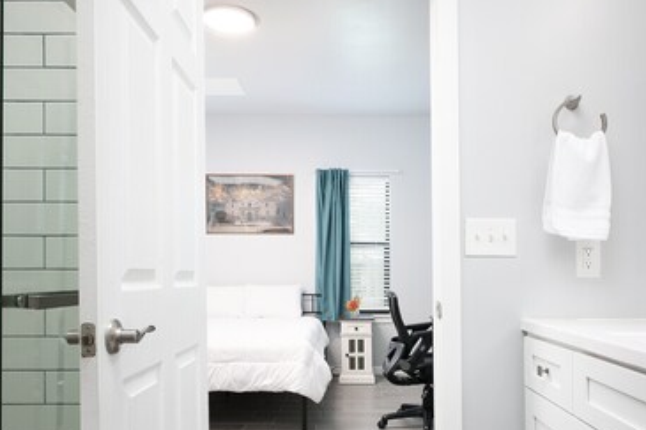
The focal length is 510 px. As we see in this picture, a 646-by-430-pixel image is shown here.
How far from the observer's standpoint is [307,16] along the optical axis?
3476 mm

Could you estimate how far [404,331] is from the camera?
3.43 meters

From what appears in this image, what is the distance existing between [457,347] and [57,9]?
1.37 metres

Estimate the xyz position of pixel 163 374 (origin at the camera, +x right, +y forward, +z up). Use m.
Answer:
(-0.38, 1.22, -0.39)

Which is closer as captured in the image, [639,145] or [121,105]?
[121,105]

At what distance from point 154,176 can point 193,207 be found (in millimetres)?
309

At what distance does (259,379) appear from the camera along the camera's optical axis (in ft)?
10.8

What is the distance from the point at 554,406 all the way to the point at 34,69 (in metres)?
1.47

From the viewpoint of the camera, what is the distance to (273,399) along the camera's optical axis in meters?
4.12

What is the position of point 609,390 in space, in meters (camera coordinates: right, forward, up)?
(0.64, 1.07, -0.39)

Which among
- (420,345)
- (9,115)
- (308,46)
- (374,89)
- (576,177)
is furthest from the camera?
(374,89)

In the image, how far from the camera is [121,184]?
41.1 inches

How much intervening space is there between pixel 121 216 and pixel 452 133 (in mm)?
1061

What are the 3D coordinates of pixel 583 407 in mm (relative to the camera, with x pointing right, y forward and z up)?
(639, 1173, -473)

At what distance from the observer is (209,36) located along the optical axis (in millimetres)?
3778

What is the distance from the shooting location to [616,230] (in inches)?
64.9

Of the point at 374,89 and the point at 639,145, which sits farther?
the point at 374,89

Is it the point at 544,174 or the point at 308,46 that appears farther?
the point at 308,46

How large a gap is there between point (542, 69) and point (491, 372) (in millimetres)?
1000

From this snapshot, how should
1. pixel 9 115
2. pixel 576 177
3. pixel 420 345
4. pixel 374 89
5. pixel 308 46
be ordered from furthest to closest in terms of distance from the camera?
pixel 374 89
pixel 308 46
pixel 420 345
pixel 576 177
pixel 9 115

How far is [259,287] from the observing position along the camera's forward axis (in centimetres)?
509

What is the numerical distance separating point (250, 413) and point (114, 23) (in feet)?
10.7

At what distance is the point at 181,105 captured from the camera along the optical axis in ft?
4.89
